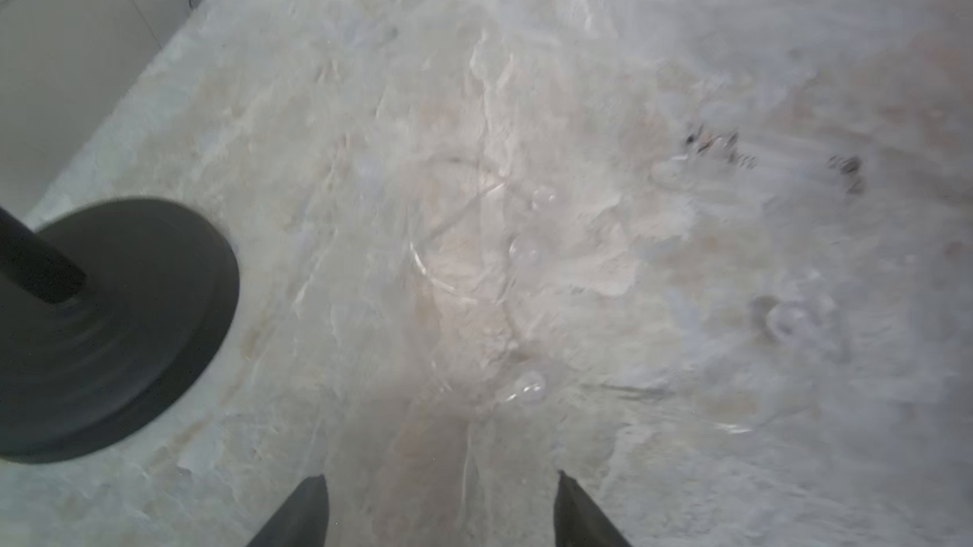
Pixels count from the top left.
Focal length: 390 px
In gripper-forward terms, how far away is the gooseneck stand near (76, 329) from the tips?
(A) 0.022m
(B) 0.032m
(C) 0.070m
(D) 0.047m
C
If I wanted my jaws lined up with the gooseneck stand near (76, 329), how far would I slide sideways?
(A) 0.149m to the right
(B) 0.149m to the left
B
